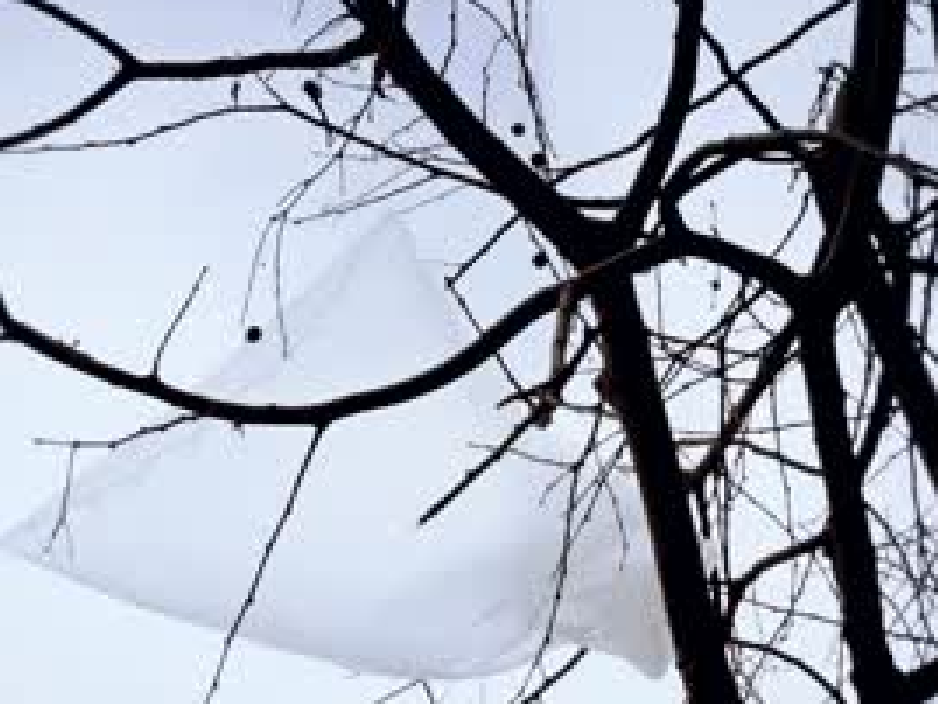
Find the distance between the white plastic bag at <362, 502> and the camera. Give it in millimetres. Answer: roughly 1010 millimetres
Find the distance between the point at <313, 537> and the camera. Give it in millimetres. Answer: roughly 998 millimetres
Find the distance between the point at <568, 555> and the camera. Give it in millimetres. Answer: roughly 1001 millimetres
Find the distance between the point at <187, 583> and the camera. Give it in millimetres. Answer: roughly 957 millimetres
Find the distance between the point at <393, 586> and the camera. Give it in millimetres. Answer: roughly 991 millimetres
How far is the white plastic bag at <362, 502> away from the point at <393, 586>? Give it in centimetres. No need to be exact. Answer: roughly 6 centimetres
